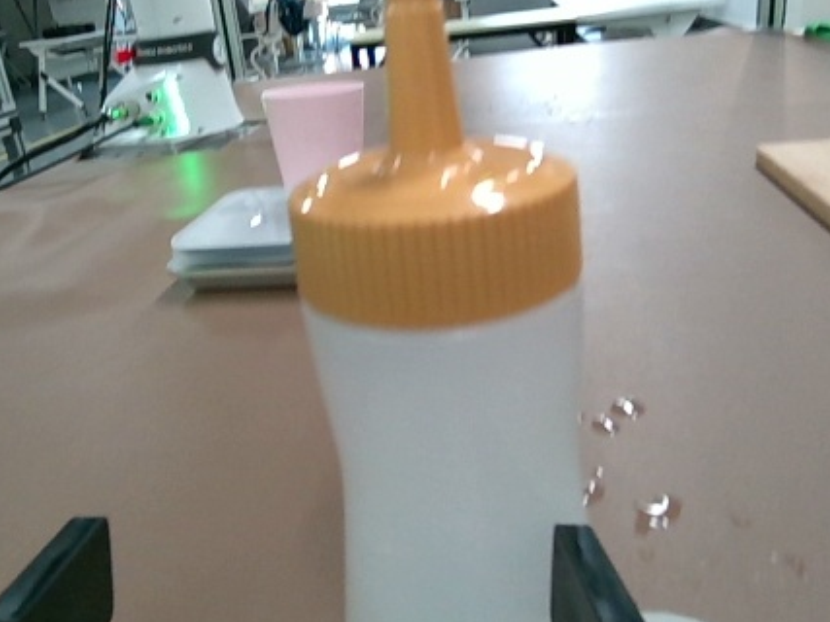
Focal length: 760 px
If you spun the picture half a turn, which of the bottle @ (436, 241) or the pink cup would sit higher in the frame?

The bottle

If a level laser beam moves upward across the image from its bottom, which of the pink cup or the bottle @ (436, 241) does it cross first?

The bottle

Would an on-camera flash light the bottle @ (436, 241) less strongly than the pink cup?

No

